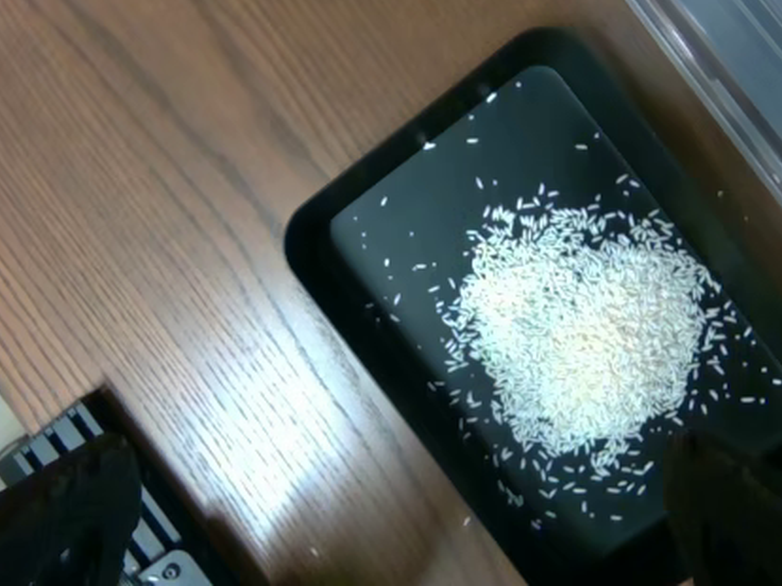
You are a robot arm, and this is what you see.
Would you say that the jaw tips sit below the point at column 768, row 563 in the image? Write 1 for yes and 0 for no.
0
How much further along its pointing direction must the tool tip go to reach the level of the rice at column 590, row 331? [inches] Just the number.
8.6
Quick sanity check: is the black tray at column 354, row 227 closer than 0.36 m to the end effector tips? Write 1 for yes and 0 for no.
1
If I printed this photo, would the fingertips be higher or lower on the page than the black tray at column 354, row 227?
lower
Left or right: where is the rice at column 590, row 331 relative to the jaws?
right
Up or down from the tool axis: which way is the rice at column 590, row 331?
down
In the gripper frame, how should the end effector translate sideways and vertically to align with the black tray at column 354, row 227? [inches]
left by 0.9; down by 3.0
